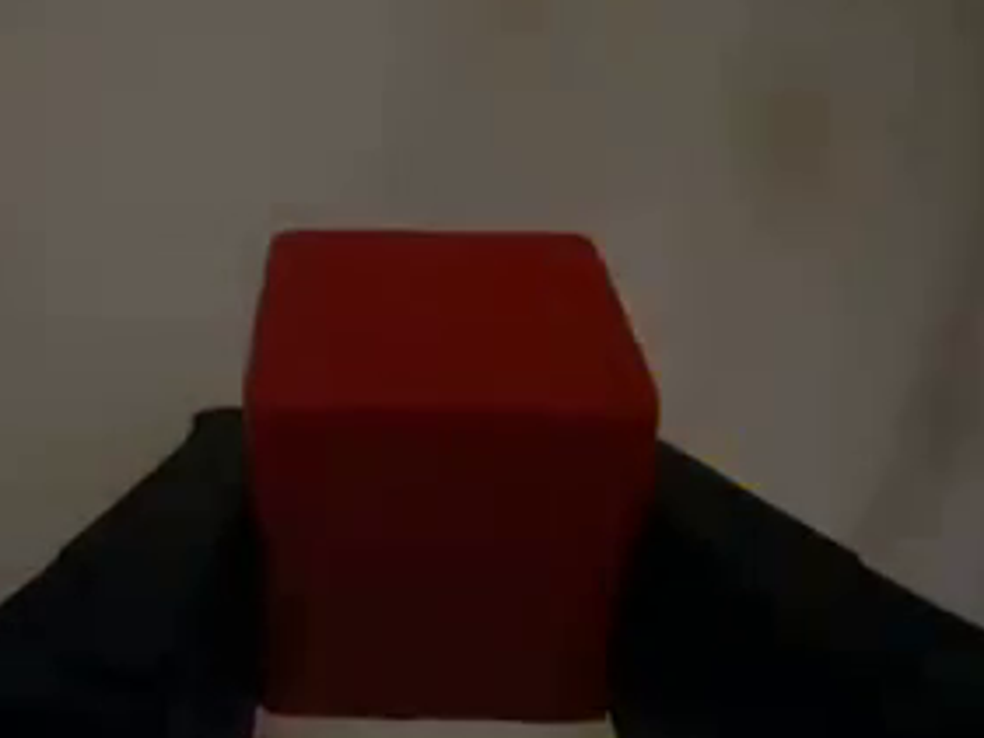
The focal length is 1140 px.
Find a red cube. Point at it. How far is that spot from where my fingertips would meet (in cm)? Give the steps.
Where the fingertips would meet: at (438, 481), depth ≈ 11.0 cm
Red cube: at (453, 470), depth ≈ 8.3 cm
Forward = object depth − fingertip depth = 8.3 − 11.0 = -2.7 cm
Right of the fingertips ≈ -0.1 cm
Down from the fingertips ≈ -0.5 cm
Straight-line distance = √(forward² + right² + down²) = √((-2.7)² + (-0.1)² + (-0.5)²) = 2.7 cm
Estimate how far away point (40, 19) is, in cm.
20.7
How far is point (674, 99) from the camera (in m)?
0.244
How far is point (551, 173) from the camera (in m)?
0.234
